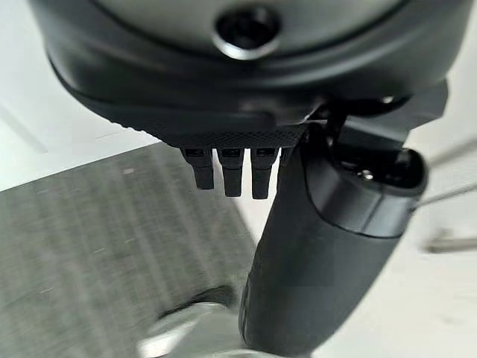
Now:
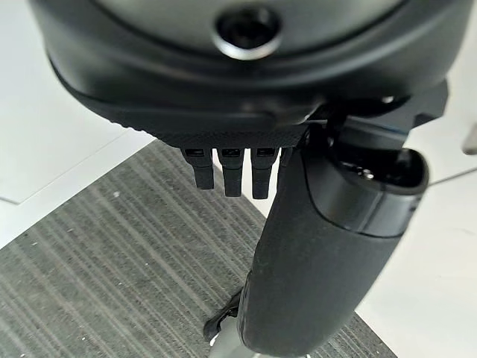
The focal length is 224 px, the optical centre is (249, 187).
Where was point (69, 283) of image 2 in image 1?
[55, 235]
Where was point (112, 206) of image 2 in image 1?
[116, 181]
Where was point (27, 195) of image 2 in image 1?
[50, 147]
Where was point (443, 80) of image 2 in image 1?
on the gripper
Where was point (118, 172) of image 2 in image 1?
[132, 153]
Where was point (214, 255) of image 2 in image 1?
[190, 253]
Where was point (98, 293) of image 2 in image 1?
[76, 253]
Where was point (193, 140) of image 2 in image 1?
on the gripper
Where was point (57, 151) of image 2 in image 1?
[87, 118]
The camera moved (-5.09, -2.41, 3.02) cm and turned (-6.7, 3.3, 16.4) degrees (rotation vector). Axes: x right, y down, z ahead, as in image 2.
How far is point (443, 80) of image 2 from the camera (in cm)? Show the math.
In image 1: it moves with the camera, so can't triangulate
Depth by eye ≈ 5.2 cm
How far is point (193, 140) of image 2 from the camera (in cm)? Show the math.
In image 1: it moves with the camera, so can't triangulate
Depth by eye ≈ 8.7 cm
